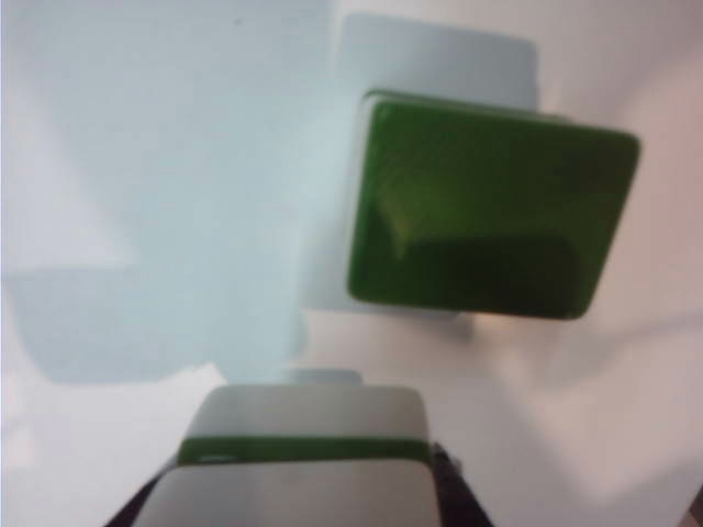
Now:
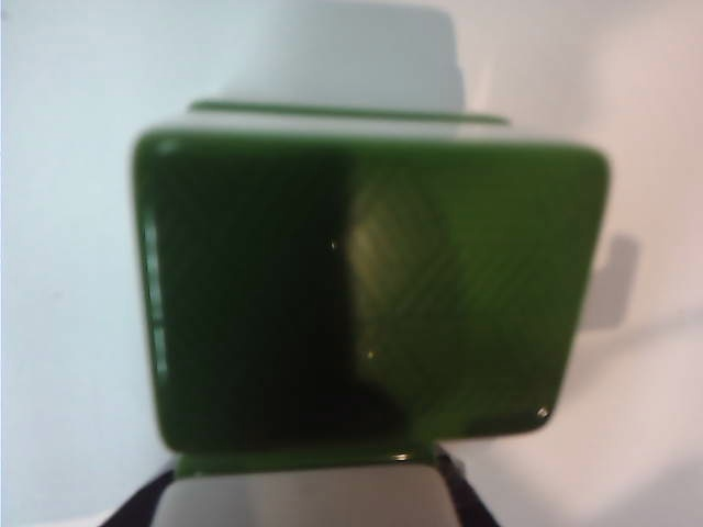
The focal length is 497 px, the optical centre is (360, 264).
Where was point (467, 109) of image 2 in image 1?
[542, 111]
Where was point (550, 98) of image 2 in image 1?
[601, 111]
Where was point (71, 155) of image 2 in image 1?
[266, 122]
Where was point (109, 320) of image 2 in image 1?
[267, 242]
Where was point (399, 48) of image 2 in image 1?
[497, 67]
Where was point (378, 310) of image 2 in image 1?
[491, 216]
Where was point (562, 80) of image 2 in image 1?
[611, 99]
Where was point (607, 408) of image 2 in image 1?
[624, 362]
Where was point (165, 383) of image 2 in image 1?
[363, 247]
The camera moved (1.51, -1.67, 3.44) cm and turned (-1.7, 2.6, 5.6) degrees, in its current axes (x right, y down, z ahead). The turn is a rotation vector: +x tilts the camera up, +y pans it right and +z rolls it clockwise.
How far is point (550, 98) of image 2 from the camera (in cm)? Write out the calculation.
Match in image 1: (601, 111)
Lens distortion: small
With the camera's turn undone = (601, 111) rotated by (1.7, -2.6, -5.6) degrees = (560, 76)
Parallax in y = 76 - 98 = -22 px
Pixels from centre = 76 - 264 = -188 px
Depth = (focal length · move down - pixels from centre · move ahead) / parallax = (497 · (-1.67) - (-188) · 3.44) / (-22) = (-829.99 - (-646.72)) / (-22) = -183.27 / (-22) = 8.3 cm
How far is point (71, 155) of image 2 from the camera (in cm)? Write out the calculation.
Match in image 1: (266, 122)
Lens distortion: small
With the camera's turn undone = (266, 122) rotated by (1.7, -2.6, -5.6) degrees = (227, 116)
Parallax in x = 227 - 71 = 156 px
Pixels from centre = 227 - 360 = -133 px
Depth = (focal length · move right - pixels from centre · move ahead) / parallax = (497 · 1.51 - (-133) · 3.44) / 156 = (750.47 - (-457.52)) / 156 = 1207.99 / 156 = 7.7 cm
